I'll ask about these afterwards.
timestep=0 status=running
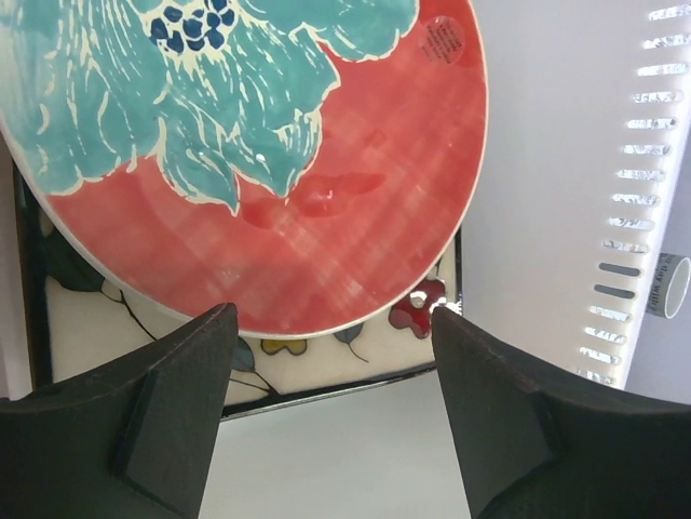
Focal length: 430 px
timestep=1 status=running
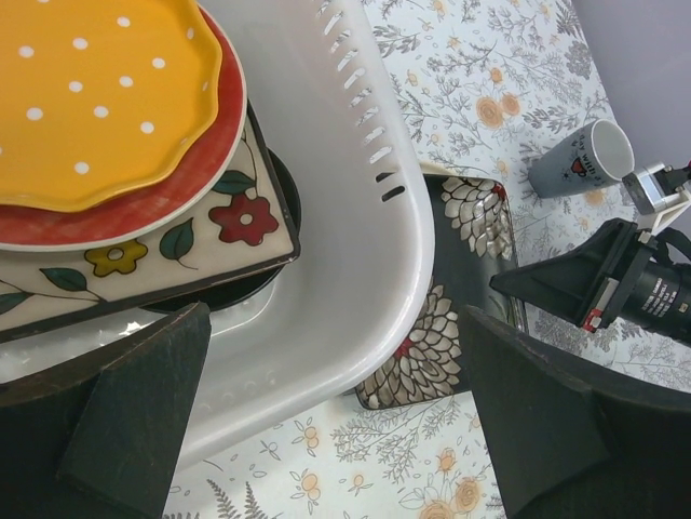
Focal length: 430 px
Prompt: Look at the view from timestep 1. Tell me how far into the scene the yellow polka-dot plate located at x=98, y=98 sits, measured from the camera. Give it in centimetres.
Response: 25.2

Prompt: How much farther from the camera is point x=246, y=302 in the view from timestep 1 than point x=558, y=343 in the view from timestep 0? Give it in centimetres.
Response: 9.2

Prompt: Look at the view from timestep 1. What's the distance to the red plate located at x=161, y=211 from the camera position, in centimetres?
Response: 24.4

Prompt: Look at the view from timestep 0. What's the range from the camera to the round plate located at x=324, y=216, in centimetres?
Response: 20.2

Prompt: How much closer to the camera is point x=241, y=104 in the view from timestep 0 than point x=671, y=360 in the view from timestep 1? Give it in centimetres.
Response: 36.8

